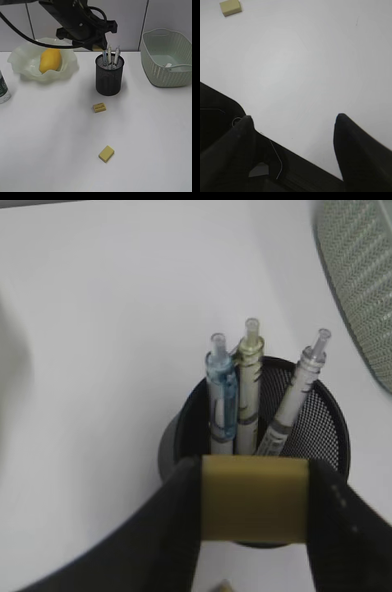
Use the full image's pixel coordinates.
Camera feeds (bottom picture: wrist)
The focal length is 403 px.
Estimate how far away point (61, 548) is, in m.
0.237
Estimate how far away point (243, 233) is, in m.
0.320
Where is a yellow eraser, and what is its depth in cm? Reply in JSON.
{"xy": [253, 499], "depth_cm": 10.9}
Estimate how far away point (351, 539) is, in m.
0.077
